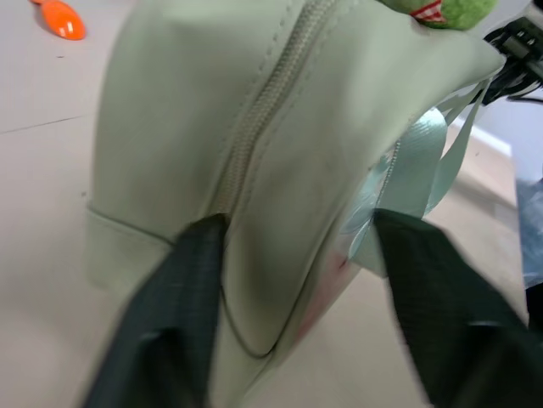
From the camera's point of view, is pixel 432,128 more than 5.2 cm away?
yes
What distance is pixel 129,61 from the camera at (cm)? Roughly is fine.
I'd say 9 cm.
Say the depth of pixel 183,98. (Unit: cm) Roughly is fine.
It's 9 cm away.
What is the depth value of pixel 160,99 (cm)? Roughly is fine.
Close to 9 cm.
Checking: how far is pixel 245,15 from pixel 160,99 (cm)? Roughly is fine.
Roughly 3 cm in a straight line.
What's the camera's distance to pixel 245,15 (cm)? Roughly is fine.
8 cm or so.
